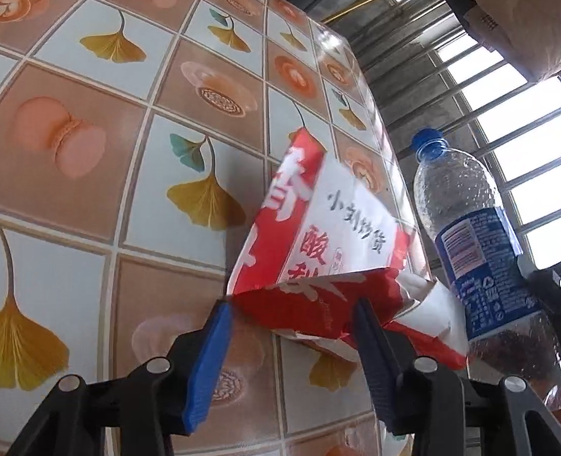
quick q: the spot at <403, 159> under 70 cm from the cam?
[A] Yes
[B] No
B
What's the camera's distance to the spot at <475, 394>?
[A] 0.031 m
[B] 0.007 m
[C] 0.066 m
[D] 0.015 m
C
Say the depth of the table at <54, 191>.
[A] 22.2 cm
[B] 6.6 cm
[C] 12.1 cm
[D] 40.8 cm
C
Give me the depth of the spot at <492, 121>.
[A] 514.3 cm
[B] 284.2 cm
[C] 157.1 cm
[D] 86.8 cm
D
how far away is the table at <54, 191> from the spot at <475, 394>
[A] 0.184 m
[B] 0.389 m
A
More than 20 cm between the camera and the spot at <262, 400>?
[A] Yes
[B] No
B
